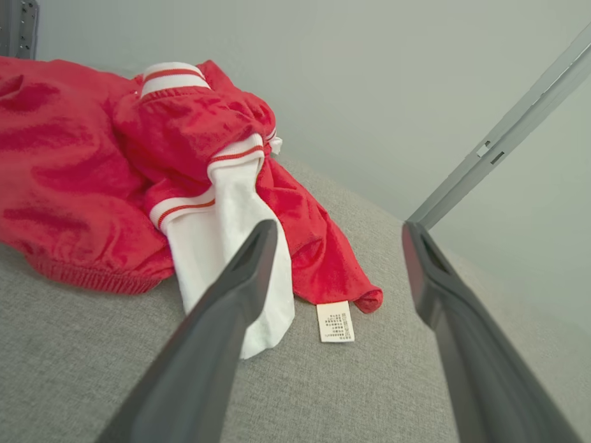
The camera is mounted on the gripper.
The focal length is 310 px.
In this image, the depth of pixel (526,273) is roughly 80.7 centimetres.
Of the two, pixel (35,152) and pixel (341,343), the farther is pixel (341,343).
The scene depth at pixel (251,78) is 66.0 centimetres.
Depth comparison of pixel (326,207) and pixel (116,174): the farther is pixel (326,207).
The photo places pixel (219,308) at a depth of 7.5 centimetres.
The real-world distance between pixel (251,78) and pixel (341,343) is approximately 59.2 centimetres.
